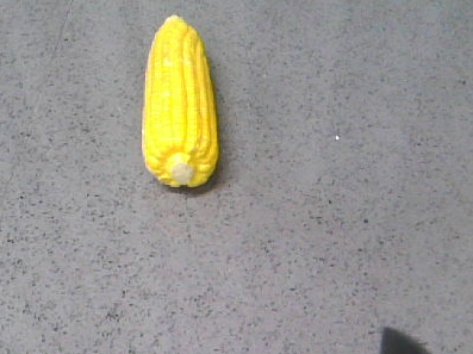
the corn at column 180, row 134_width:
0.046 m.
